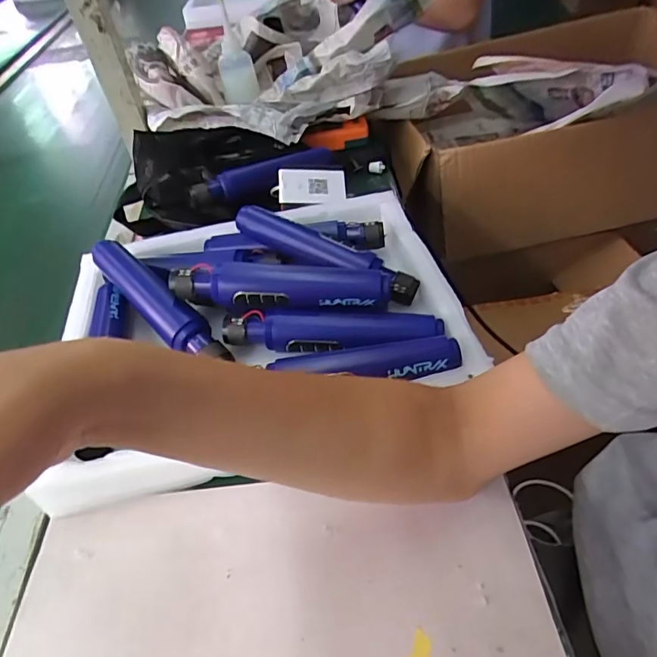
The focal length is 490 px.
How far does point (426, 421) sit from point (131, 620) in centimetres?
23.4

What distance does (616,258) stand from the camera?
2.784 feet

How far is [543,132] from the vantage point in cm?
69.3

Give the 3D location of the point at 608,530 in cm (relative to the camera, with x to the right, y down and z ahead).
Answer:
(24.6, 17.8, 42.6)

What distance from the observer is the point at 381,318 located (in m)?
0.42

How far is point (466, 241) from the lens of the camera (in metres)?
0.77

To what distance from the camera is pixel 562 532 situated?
486mm

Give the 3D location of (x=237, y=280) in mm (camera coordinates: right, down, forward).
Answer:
(-79, -42, 421)

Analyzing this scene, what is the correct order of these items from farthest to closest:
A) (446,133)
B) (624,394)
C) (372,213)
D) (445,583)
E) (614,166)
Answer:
1. (446,133)
2. (614,166)
3. (372,213)
4. (445,583)
5. (624,394)

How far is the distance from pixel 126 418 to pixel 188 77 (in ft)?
2.64

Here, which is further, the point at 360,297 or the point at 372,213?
the point at 372,213

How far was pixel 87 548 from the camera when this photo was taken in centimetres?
35.2

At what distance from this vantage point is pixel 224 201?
605mm

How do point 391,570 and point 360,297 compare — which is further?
point 360,297

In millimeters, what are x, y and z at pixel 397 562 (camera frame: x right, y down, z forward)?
(47, 157, 327)

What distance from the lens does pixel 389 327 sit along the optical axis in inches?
16.38

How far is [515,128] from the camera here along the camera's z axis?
994mm

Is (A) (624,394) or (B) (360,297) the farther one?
(B) (360,297)

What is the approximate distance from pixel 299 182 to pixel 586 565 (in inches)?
19.01

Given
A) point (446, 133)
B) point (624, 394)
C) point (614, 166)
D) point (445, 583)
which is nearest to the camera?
point (624, 394)

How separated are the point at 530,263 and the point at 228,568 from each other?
711 mm

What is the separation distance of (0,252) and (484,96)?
90.4 centimetres

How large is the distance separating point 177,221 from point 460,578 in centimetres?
47.6
